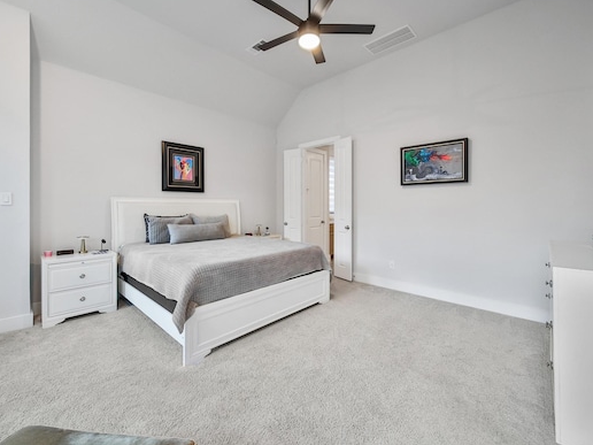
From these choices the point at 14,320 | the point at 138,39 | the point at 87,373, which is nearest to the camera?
the point at 87,373

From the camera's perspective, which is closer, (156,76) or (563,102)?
(563,102)

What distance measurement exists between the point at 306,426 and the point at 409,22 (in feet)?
13.1

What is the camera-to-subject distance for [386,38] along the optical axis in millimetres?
3382

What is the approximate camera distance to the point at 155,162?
386 cm

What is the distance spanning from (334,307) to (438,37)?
3.54 meters

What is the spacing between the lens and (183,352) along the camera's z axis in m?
2.10

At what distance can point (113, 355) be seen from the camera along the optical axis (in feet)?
7.12

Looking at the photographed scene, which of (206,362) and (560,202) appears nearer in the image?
(206,362)

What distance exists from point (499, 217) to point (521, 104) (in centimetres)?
121

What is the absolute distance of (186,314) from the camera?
80.0 inches

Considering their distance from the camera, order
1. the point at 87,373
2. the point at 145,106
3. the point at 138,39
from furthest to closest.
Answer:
the point at 145,106, the point at 138,39, the point at 87,373

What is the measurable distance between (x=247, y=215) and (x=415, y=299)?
122 inches

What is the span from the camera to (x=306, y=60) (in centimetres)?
394

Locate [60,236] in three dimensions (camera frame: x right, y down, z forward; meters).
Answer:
(-2.75, 0.15, 3.11)

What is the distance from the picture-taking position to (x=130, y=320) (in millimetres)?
2822

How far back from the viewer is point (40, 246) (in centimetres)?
300

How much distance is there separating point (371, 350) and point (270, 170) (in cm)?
395

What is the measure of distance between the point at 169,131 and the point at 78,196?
4.85ft

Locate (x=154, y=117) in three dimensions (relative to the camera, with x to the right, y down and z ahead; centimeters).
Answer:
(-204, -151, 382)

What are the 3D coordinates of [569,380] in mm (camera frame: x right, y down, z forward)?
(1353, 778, 1407)

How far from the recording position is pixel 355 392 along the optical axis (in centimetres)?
180

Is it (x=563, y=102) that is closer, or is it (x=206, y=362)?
(x=206, y=362)
